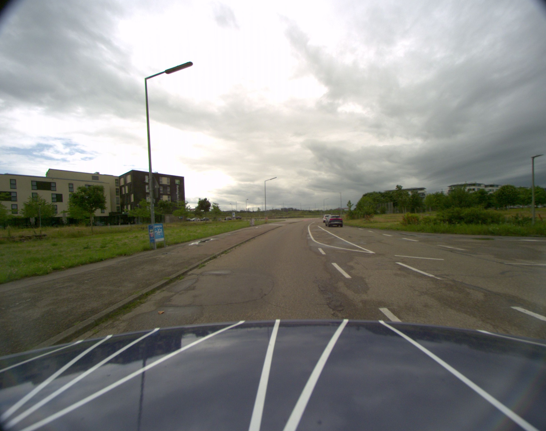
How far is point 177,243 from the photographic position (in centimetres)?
1199

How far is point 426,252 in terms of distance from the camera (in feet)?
27.7

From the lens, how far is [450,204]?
58.9 feet

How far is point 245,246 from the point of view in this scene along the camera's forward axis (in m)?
11.3

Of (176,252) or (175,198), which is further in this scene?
(175,198)

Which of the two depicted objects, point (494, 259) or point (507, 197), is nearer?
point (494, 259)

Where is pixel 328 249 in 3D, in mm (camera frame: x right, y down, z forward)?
(2774, 1678, 9896)

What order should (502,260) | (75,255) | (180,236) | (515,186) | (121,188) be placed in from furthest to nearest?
1. (121,188)
2. (515,186)
3. (180,236)
4. (75,255)
5. (502,260)

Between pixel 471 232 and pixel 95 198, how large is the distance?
3412cm

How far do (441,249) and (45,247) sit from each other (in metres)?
22.2

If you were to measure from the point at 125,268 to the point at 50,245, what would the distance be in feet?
40.9

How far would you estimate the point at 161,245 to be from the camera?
10.7 metres

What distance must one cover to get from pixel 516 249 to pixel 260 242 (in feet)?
40.6

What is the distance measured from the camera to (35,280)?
18.3ft

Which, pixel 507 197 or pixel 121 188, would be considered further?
pixel 121 188

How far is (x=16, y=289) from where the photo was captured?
16.5 ft

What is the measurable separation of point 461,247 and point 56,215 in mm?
71573

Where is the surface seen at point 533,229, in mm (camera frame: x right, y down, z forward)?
(17003, 941, 12641)

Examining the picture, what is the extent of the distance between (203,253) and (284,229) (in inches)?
601

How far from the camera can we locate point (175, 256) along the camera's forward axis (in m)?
8.62

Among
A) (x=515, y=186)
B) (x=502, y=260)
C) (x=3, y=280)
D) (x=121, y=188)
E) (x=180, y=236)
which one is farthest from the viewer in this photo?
(x=121, y=188)

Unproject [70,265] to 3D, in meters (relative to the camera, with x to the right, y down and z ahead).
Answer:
(-6.62, 1.65, 6.75)

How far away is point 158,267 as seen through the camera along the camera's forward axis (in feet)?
22.3
